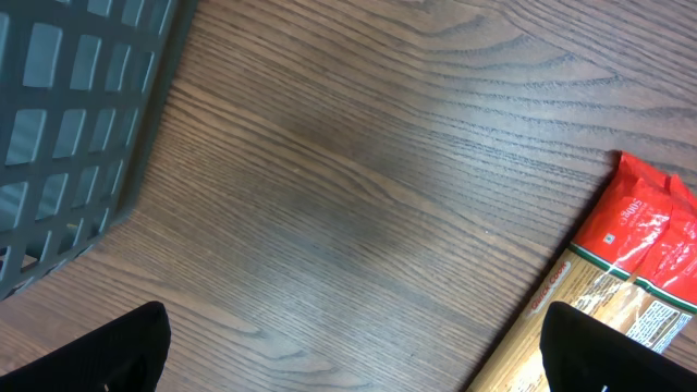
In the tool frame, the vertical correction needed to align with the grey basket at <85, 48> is 6 centimeters up.
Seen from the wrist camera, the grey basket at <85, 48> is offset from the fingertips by 12 centimeters left.
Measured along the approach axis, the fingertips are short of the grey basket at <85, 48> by 10 centimeters.
